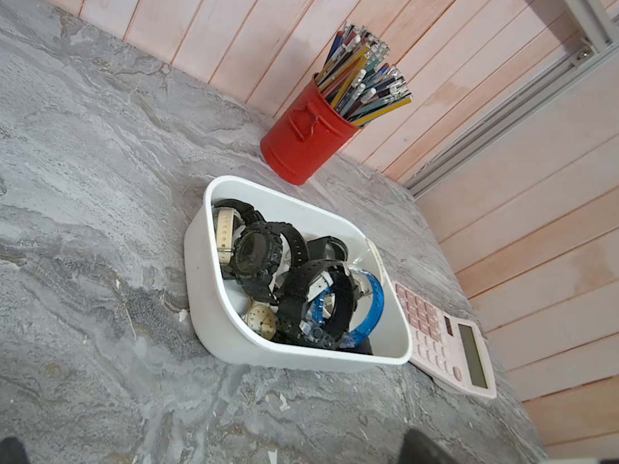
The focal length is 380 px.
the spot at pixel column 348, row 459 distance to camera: 35.8cm.
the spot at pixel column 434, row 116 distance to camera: 81.8cm.
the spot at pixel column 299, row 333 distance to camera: 31.4cm.
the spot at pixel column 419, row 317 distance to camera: 56.4cm.
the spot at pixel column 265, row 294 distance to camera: 32.0cm.
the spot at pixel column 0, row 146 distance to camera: 25.8cm.
